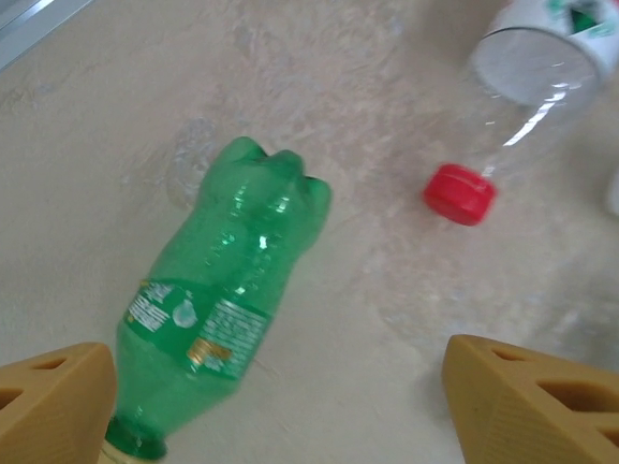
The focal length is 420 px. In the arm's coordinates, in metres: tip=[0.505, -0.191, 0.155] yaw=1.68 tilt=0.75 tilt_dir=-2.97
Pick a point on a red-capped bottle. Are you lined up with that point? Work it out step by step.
Red-capped bottle: pixel (533, 77)
Spot straight below the gripper: (286, 341)
Offset right in the image ≈ 0.123 m
Offset up in the image ≈ 0.125 m
Image right, in the arm's axes = (cos(yaw), sin(yaw)) = (cos(1.68), sin(1.68)) = (-0.109, 0.994)
Image up, in the arm's axes = (-sin(yaw), cos(yaw)) = (-0.994, -0.109)
Move = offset right × image right + offset up × image up = 0.123 × (-0.109, 0.994) + 0.125 × (-0.994, -0.109) = (-0.138, 0.109) m
Target = tip + move = (0.505, -0.191) + (-0.138, 0.109) = (0.367, -0.082) m
Distance to move = √((-0.138)² + 0.109²) = 0.176 m
Lined up (within 0.02 m)? 0.176 ≥ 0.02, so no
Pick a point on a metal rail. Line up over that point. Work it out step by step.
Metal rail: pixel (41, 13)
Spot straight below the gripper: (286, 341)
Offset right in the image ≈ -0.165 m
Offset up in the image ≈ 0.208 m
Image right, in the arm's axes = (cos(yaw), sin(yaw)) = (cos(1.68), sin(1.68)) = (-0.109, 0.994)
Image up, in the arm's axes = (-sin(yaw), cos(yaw)) = (-0.994, -0.109)
Move = offset right × image right + offset up × image up = -0.165 × (-0.109, 0.994) + 0.208 × (-0.994, -0.109) = (-0.189, -0.187) m
Target = tip + move = (0.505, -0.191) + (-0.189, -0.187) = (0.316, -0.378) m
Distance to move = √((-0.189)² + (-0.187)²) = 0.266 m
Lined up before moving (within 0.02 m)? 0.266 ≥ 0.02, so no
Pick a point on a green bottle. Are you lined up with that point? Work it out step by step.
Green bottle: pixel (227, 292)
Spot straight below the gripper: (286, 341)
Offset right in the image ≈ -0.022 m
Offset up in the image ≈ 0.021 m
Image right, in the arm's axes = (cos(yaw), sin(yaw)) = (cos(1.68), sin(1.68)) = (-0.109, 0.994)
Image up, in the arm's axes = (-sin(yaw), cos(yaw)) = (-0.994, -0.109)
Move = offset right × image right + offset up × image up = -0.022 × (-0.109, 0.994) + 0.021 × (-0.994, -0.109) = (-0.018, -0.024) m
Target = tip + move = (0.505, -0.191) + (-0.018, -0.024) = (0.487, -0.215) m
Distance to move = √((-0.018)² + (-0.024)²) = 0.030 m
Lined up (within 0.02 m)? 0.030 ≥ 0.02, so no
